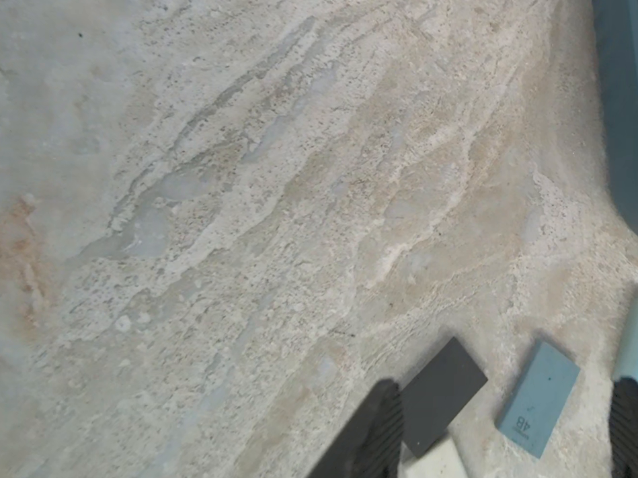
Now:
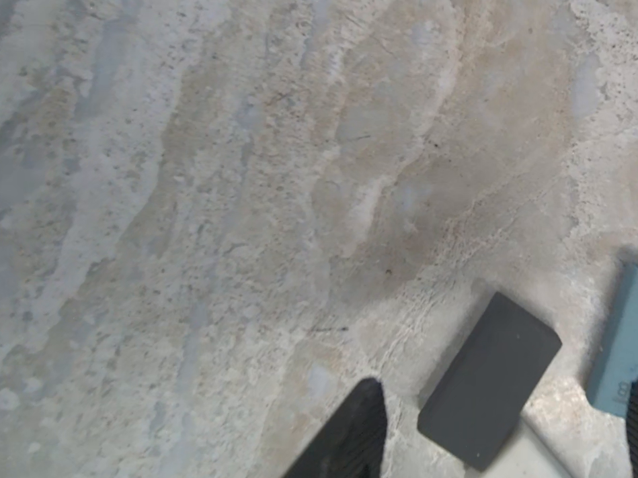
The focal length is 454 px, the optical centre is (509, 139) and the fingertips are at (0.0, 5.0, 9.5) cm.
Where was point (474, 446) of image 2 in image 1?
[416, 437]
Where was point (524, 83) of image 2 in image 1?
[498, 212]
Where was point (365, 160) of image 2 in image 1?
[396, 231]
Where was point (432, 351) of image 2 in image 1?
[403, 367]
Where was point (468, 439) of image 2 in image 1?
[414, 431]
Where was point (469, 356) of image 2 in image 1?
[425, 376]
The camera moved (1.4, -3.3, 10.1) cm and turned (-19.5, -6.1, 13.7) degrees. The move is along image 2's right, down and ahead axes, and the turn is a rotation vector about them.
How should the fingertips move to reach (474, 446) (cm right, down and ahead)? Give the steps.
Same point in image 1: (416, 437)
Lens distortion: small
Without the rotation = (416, 437) rotated by (19.5, 6.1, -13.7) degrees = (520, 256)
Parallax in y = 256 - 446 = -190 px
Pixels from centre = 256 - 139 = 117 px
Depth = (focal length * move down - pixels from centre * move ahead) / parallax = (454 * (-3.3) - 117 * 10.1) / (-190) = (-1498.2 - 1181.7) / (-190) = -2679.9 / (-190) = 14.1 cm
Right of the camera: about -1.1 cm
Down from the camera: about 9.0 cm
From the fingertips = (right, down, depth) - fingertips = (-1.1, 9.0, 14.1) - (0.0, 5.0, 9.5) = (-1.1, 4.0, 4.6) cm
Would closing now pinch that exact spot? no
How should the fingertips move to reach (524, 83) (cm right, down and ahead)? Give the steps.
Same point in image 1: (498, 212)
Lens distortion: small, but non-square pixels can throw off triangulation
Depth: about 14.6 cm
Right of the camera = (x - centre x) * depth / focal length = (524 - 509) * 14.6 / 454 = 0.5 cm
Down from the camera = (y - centre y) * depth / focal length = (83 - 139) * 14.6 / 454 = -1.8 cm
From the fingertips = (right, down, depth) - fingertips = (0.5, -1.8, 14.6) - (0.0, 5.0, 9.5) = (0.5, -6.8, 5.1) cm
Would closing now pinch that exact spot? no
